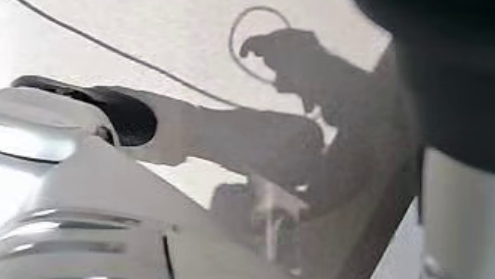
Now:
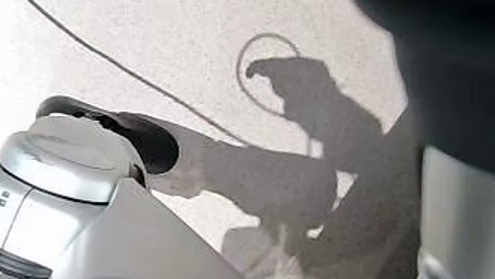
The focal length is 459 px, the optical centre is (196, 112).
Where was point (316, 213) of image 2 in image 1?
[304, 169]
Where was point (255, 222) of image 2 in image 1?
[242, 181]
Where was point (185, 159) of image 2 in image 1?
[165, 126]
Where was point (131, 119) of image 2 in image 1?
[107, 94]
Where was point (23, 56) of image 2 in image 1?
out of view
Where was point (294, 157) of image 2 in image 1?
[281, 116]
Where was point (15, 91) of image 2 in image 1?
out of view
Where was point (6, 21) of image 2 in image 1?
out of view
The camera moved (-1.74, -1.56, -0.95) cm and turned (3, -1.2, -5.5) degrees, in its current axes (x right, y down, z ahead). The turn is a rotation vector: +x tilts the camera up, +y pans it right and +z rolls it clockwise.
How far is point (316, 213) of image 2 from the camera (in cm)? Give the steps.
Match in image 1: (304, 169)
Lens distortion: small
With the camera's turn undone = (304, 169) rotated by (-3, 1.2, 5.5) degrees = (308, 205)
Disparity in x = 308 − 316 = -8 px, too small to triangulate
Estimated depth ≈ 75.0 cm
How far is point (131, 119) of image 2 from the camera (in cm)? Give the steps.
Match in image 1: (107, 94)
Lens distortion: small
With the camera's turn undone = (107, 94) rotated by (-3, 1.2, 5.5) degrees = (118, 110)
Disparity in x = 118 − 131 = -13 px
Pixels from centre = 118 − 196 = -78 px
Depth = (focal length × move right − pixels from centre × move ahead) ÷ disparity = (459 × (-1.74) − (-78) × (-0.95)) ÷ (-13) = (-798.66 − 74.1) ÷ (-13) = -872.76 ÷ (-13) = 67.1 cm
